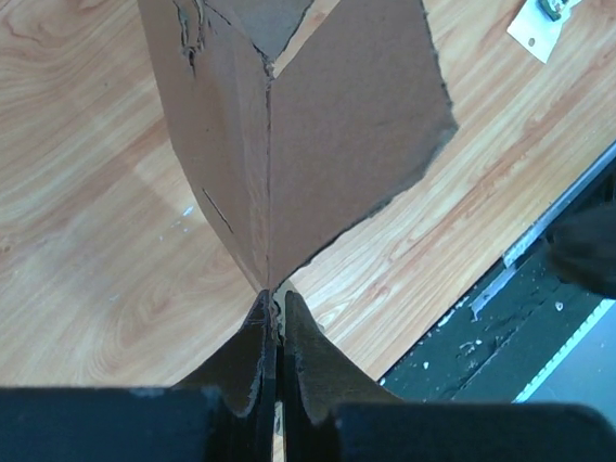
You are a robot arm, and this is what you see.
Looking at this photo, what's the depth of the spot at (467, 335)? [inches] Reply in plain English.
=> The z-distance from the camera to the spot at (467, 335) is 16.8 in.
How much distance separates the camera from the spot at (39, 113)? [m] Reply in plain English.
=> In camera coordinates, the spot at (39, 113) has a depth of 0.295 m.
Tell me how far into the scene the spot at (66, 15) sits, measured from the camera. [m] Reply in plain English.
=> The distance from the camera to the spot at (66, 15) is 0.296 m.
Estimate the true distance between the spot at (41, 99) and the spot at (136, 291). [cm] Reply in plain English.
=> The direct distance between the spot at (41, 99) and the spot at (136, 291) works out to 14.0 cm.
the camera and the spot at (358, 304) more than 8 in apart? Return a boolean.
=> True
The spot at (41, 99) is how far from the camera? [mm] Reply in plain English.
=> In this image, the depth of the spot at (41, 99) is roughly 295 mm.
